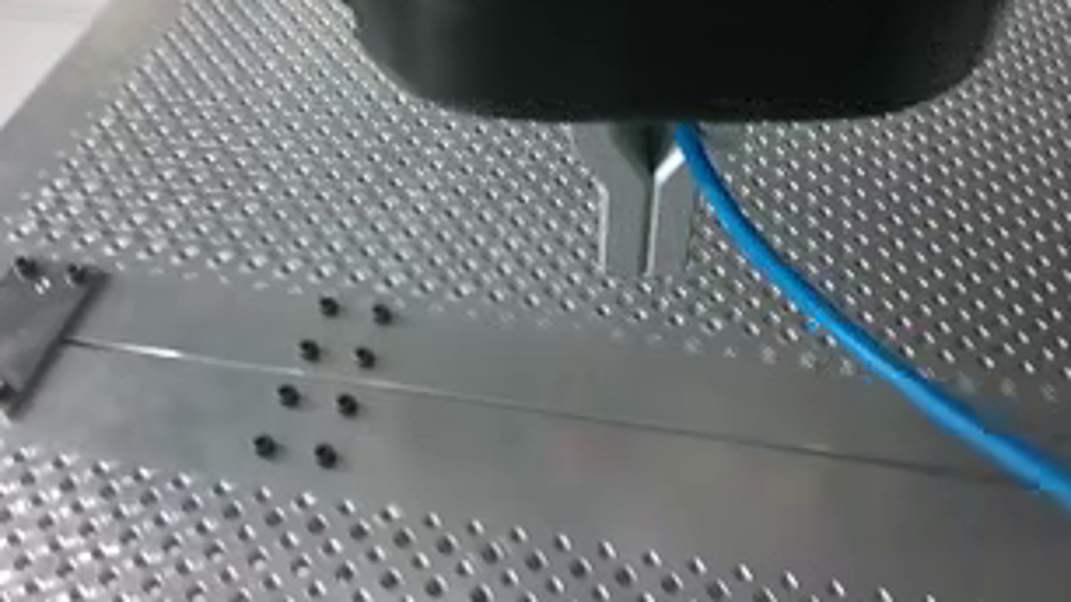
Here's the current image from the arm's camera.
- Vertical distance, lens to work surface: 435 mm
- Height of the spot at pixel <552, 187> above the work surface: 0 mm
